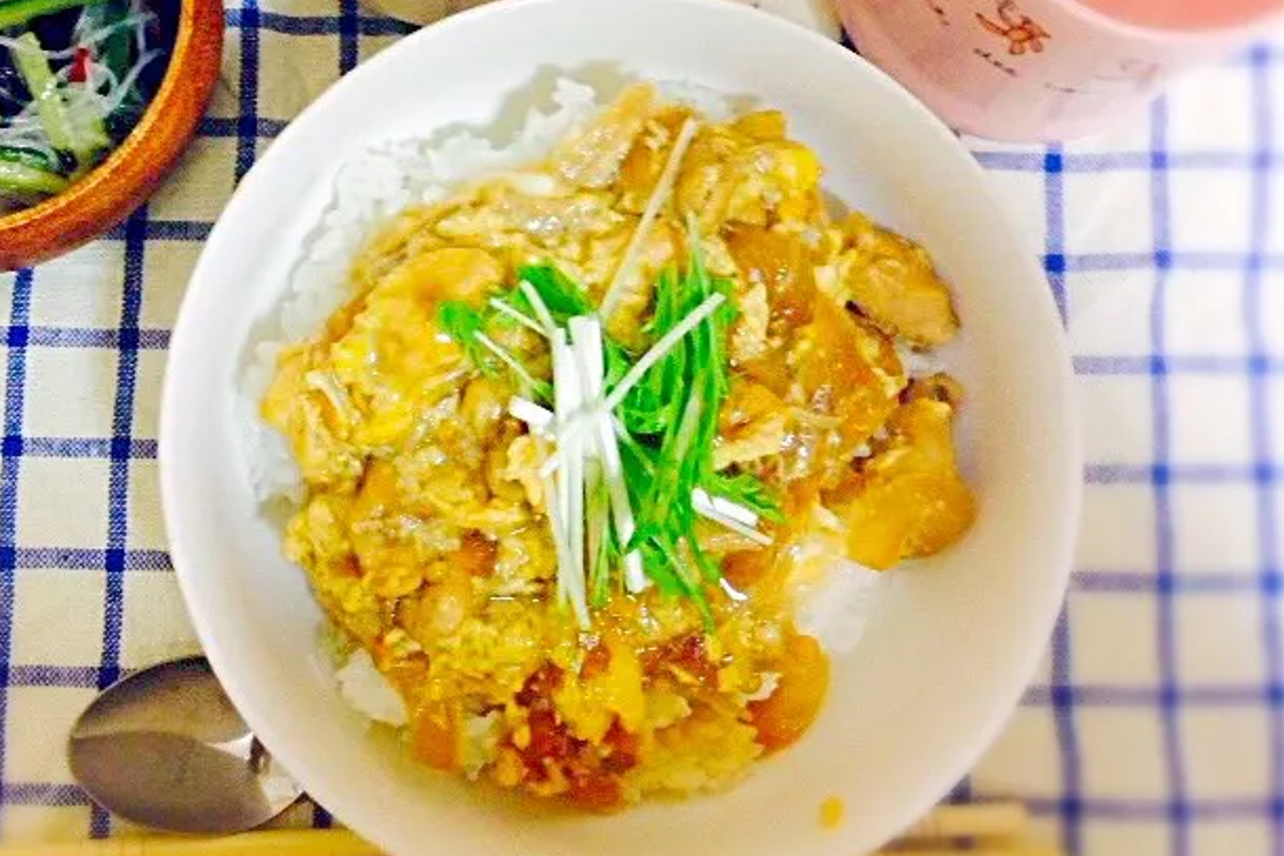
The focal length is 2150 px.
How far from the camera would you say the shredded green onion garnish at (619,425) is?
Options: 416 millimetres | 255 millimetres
416 millimetres
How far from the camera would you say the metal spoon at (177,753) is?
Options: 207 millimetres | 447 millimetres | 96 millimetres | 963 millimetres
447 millimetres
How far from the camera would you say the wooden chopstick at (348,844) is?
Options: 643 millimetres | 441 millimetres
441 millimetres
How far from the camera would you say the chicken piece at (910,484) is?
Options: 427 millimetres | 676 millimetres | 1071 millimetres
427 millimetres
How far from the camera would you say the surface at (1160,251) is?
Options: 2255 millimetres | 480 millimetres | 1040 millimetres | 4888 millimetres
480 millimetres
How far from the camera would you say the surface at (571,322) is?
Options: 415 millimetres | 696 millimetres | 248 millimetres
415 millimetres
